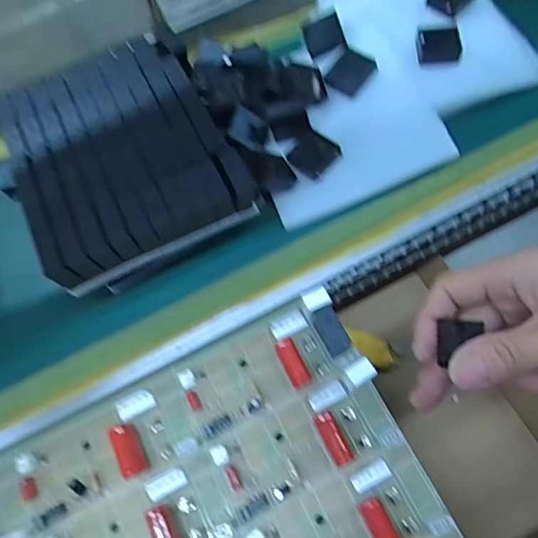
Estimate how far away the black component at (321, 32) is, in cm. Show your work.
Edges: (304, 43), (342, 28)
True size ≈ 2.7 cm
Size in the image = √((342 − 304)² + (43 − 28)²) = 41 px
Focal length ≈ 470 px
Distance = focal length × true size ÷ size in the image = 470 × 2.7 ÷ 41 = 31.0 cm
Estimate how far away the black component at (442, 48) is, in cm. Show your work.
Edges: (416, 45), (462, 45)
True size ≈ 3.0 cm
Size in the image = 462 − 416 = 46 px
Distance = focal length × true size ÷ size in the image = 470 × 3.0 ÷ 46 = 30.7 cm
